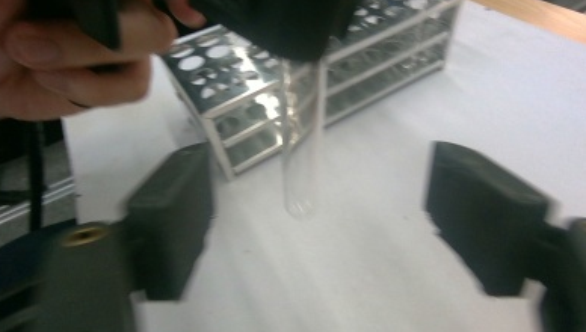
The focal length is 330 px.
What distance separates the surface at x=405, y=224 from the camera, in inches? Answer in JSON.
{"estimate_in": 8.8}
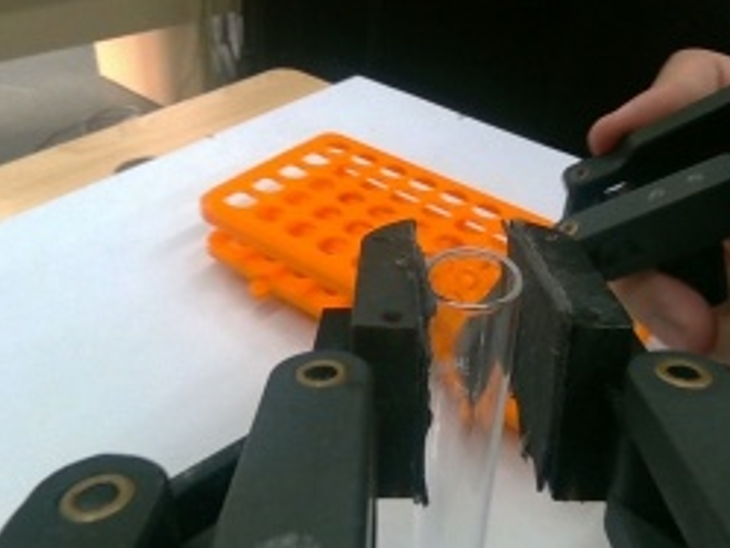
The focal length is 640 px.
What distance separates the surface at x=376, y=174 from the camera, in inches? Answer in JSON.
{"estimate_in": 15.8}
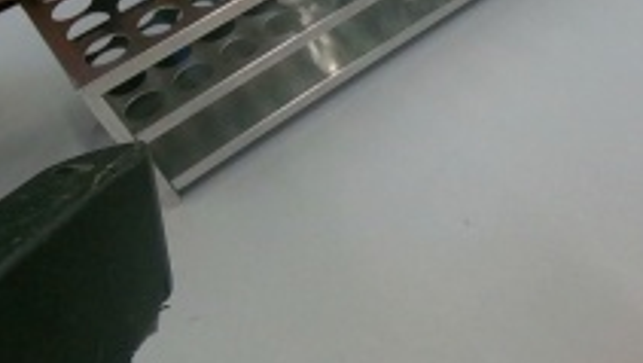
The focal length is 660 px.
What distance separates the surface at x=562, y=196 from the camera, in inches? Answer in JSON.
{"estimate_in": 9.8}
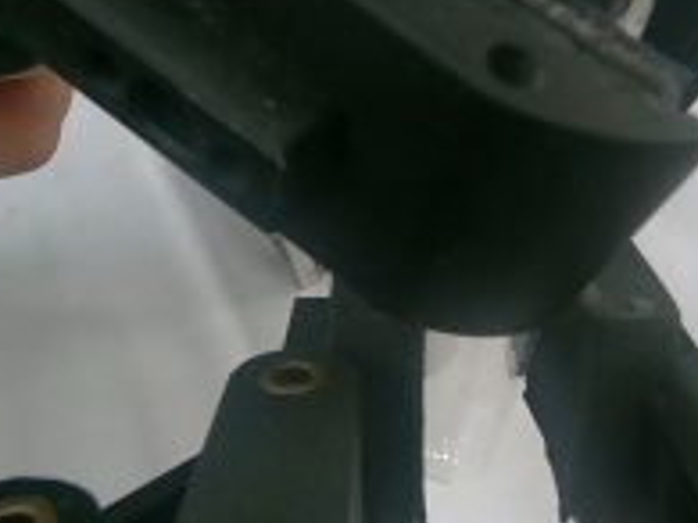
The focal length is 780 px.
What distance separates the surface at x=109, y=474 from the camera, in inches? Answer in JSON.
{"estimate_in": 9.0}
